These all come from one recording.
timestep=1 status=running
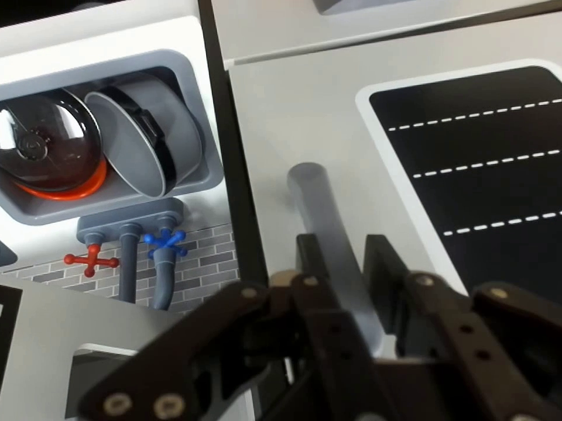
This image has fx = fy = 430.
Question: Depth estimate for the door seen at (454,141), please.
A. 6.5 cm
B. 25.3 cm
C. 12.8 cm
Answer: B

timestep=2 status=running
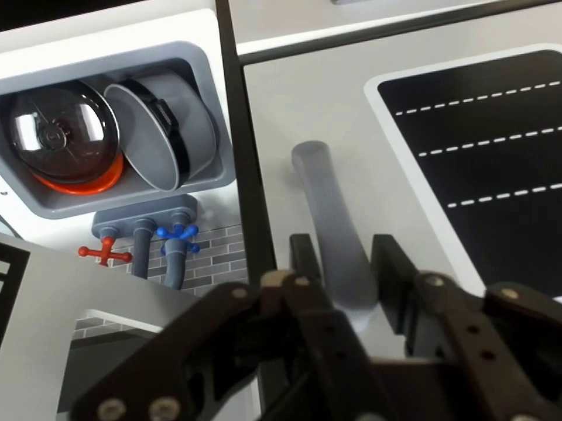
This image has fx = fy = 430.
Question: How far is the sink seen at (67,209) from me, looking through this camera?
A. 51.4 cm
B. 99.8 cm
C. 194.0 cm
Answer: A

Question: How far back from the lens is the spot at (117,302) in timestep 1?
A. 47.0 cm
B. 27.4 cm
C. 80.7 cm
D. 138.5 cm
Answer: B

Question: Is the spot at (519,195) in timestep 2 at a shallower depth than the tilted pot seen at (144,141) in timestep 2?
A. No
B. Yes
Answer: B

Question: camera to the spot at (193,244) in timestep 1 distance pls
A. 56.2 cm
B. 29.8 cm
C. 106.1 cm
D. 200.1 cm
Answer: A

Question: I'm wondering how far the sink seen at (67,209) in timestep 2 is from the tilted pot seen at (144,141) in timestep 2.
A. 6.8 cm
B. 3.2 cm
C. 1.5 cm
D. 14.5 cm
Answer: D

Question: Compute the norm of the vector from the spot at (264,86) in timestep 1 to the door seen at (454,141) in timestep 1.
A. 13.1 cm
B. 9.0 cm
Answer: A

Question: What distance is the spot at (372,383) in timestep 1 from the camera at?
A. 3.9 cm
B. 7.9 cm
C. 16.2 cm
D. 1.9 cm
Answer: B

